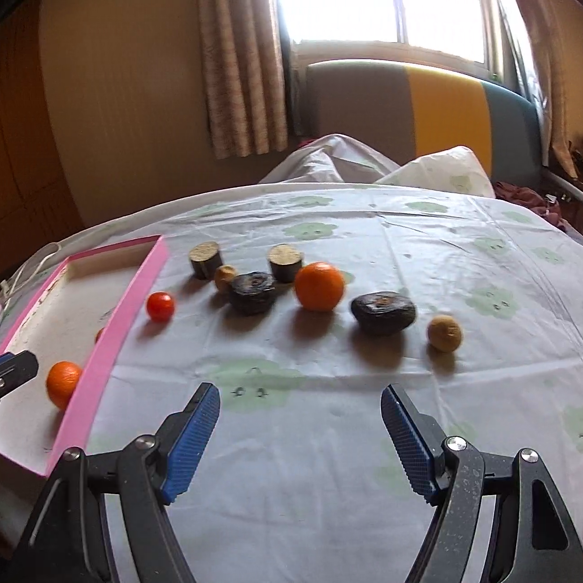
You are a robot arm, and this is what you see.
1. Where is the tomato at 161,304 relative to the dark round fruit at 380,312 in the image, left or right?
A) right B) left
B
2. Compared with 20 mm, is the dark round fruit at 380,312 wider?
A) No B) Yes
B
